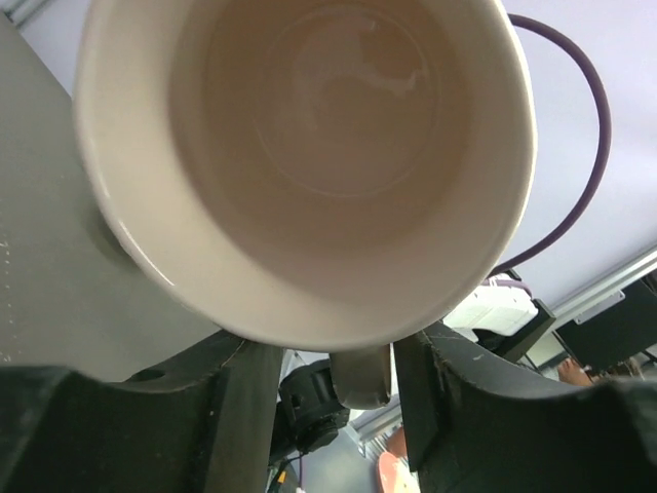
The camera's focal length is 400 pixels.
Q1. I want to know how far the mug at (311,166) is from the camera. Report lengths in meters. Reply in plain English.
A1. The mug at (311,166) appears at a camera distance of 0.130 m.

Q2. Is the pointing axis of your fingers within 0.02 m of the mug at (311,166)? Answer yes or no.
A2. No

